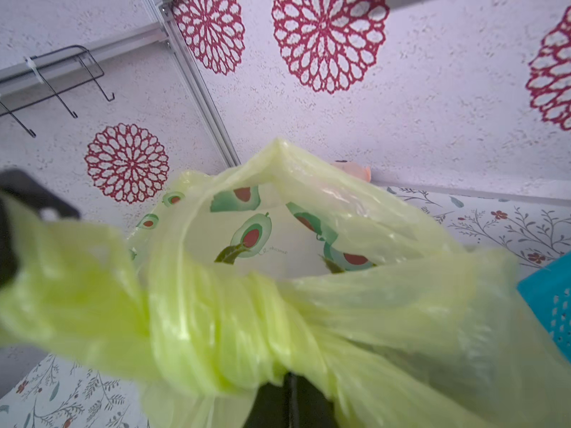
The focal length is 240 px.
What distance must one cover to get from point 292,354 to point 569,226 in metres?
0.443

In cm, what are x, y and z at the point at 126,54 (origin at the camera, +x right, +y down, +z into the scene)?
(-34.4, -32.2, 52.0)

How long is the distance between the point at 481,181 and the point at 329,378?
1.589 ft

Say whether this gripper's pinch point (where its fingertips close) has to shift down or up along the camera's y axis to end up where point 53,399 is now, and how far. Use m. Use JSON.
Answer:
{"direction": "down", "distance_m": 0.218}

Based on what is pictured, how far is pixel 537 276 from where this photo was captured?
0.187 m

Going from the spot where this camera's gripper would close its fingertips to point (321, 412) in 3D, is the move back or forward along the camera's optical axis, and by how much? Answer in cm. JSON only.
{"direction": "back", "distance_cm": 3.6}

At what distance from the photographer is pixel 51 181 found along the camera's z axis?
46.7 cm

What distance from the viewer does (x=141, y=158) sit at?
58.2 cm

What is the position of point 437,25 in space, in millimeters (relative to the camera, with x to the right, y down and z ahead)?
(212, -244, 323)

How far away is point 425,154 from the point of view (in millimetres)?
440

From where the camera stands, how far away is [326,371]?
0.245ft

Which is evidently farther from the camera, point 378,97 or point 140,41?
point 140,41

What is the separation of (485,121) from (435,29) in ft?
0.493

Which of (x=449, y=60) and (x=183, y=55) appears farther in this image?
(x=183, y=55)

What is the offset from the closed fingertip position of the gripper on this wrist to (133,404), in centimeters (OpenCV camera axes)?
(-21.1, 19.4, 24.1)

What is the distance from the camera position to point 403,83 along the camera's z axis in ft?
1.273

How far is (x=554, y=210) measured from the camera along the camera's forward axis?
33.1 centimetres

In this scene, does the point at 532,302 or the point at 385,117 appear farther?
the point at 385,117

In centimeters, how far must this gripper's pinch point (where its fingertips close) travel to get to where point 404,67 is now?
42.8

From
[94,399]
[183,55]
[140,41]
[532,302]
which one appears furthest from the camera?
[183,55]

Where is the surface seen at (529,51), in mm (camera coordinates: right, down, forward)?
(309, -191, 292)

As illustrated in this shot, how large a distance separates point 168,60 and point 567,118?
0.757 meters

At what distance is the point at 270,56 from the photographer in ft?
1.595

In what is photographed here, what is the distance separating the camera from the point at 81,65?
1.469 ft

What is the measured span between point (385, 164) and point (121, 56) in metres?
0.602

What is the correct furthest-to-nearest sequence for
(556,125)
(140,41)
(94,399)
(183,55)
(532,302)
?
(183,55), (140,41), (94,399), (556,125), (532,302)

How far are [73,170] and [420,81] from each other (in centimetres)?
66.3
